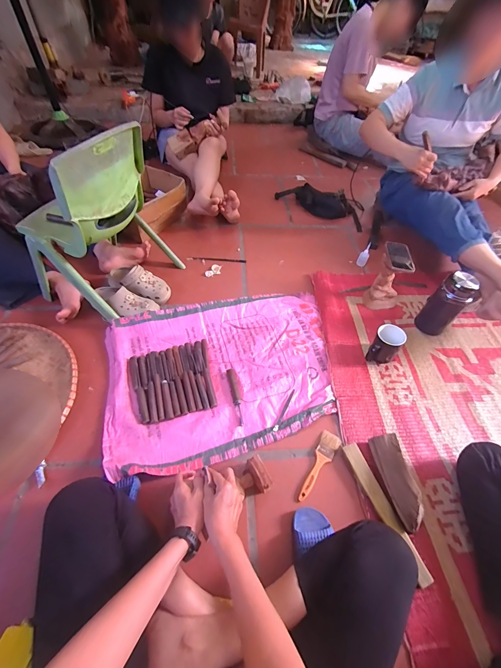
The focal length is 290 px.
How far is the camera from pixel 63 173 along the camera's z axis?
617 millimetres

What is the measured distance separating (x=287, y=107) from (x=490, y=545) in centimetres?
267.3

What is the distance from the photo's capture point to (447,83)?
1.030 metres

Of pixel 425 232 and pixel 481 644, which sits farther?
pixel 425 232

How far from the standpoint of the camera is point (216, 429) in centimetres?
75.4

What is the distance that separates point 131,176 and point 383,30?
1736mm

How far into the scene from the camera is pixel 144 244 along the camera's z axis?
111.7cm

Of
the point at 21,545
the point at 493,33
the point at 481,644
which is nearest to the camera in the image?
the point at 481,644

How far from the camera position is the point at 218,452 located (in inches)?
28.14

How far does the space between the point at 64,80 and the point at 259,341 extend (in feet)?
8.024

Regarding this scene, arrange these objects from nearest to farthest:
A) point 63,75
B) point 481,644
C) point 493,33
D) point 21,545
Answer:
point 481,644, point 21,545, point 493,33, point 63,75

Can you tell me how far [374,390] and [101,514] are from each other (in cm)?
73.2

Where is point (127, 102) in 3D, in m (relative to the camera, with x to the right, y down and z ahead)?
(-0.868, -1.630, 2.031)

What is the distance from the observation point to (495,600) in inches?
21.53

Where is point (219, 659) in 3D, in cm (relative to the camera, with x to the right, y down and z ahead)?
(-4.8, 50.2, 44.5)

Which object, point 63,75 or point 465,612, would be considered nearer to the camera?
point 465,612

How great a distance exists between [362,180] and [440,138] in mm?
505

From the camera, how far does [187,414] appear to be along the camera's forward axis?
0.770 m

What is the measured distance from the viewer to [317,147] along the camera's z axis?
1.883 m

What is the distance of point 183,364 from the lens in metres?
0.847

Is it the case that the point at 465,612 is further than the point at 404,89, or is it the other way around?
the point at 404,89

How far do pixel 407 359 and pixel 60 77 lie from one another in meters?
2.761

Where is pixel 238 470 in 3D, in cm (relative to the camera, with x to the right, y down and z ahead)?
(-2.8, 33.0, 69.5)
